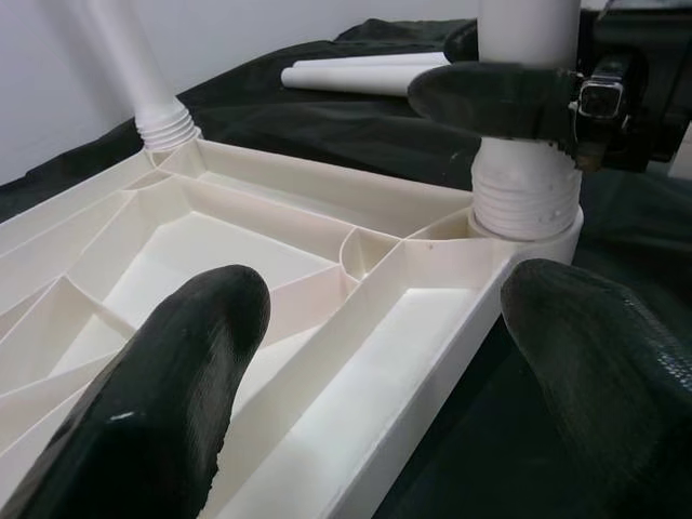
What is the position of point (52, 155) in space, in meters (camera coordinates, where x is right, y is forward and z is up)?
(-0.330, 0.470, 0.109)

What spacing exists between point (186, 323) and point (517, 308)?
0.069 meters

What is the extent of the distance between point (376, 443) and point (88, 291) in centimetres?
21.7

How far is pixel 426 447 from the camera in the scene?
17.6 cm

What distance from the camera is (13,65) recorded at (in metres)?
0.427

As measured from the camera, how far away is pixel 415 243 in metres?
0.225

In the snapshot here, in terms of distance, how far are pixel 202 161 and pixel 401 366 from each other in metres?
0.266

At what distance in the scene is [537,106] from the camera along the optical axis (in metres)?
0.153

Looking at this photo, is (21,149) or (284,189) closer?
(284,189)

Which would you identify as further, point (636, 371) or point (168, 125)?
point (168, 125)

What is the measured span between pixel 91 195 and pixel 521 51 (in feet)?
1.034

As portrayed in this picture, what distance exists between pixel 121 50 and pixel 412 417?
13.84 inches

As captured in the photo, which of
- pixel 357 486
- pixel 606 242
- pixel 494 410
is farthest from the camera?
pixel 606 242

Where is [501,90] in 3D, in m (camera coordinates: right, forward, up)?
(0.053, 0.156, 0.059)

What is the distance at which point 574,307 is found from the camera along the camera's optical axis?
76mm

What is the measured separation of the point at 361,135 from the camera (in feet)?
1.346

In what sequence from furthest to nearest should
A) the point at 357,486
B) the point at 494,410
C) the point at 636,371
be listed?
1. the point at 494,410
2. the point at 357,486
3. the point at 636,371

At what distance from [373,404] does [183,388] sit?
5.33 inches

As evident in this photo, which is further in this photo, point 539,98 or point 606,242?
point 606,242

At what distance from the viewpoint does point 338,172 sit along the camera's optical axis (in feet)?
0.936

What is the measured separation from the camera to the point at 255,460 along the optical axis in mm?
173

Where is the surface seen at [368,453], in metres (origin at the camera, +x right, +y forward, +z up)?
(0.005, 0.144, -0.066)

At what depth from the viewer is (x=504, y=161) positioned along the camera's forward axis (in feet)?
0.621
